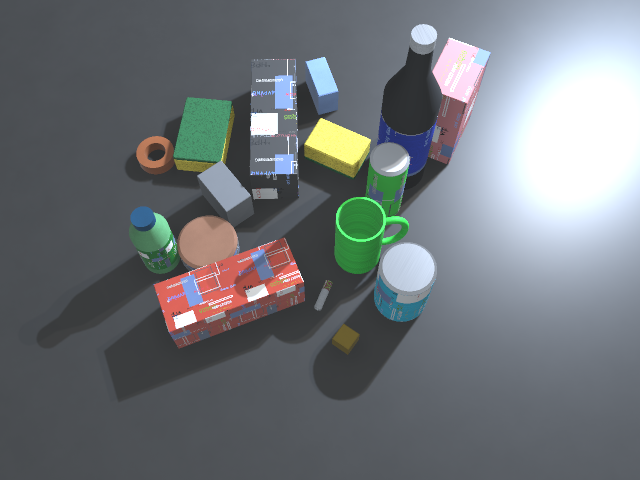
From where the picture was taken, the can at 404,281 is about 908mm away.
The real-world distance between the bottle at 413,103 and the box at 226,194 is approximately 295mm.
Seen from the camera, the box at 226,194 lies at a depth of 1021mm.
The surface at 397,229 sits 1061mm from the camera.
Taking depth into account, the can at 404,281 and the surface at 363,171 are 253mm apart.
